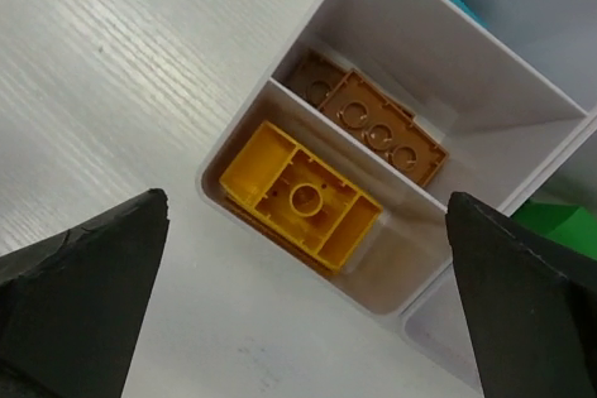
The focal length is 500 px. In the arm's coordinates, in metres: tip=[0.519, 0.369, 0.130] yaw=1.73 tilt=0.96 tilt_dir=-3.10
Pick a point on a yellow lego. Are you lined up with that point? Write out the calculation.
Yellow lego: pixel (277, 181)
Spot straight below the gripper: (289, 197)
Offset right in the picture ≈ -0.005 m
Offset up in the picture ≈ 0.007 m
Picture right, in the arm's axes = (cos(yaw), sin(yaw)) = (cos(1.73), sin(1.73)) = (-0.159, 0.987)
Picture up, in the arm's axes = (-sin(yaw), cos(yaw)) = (-0.987, -0.159)
Move = offset right × picture right + offset up × picture up = -0.005 × (-0.159, 0.987) + 0.007 × (-0.987, -0.159) = (-0.006, -0.006) m
Target = tip + move = (0.519, 0.369) + (-0.006, -0.006) = (0.513, 0.363) m
Distance to move = √((-0.006)² + (-0.006)²) = 0.008 m
Lined up (within 0.02 m)? 0.008 < 0.02, so yes
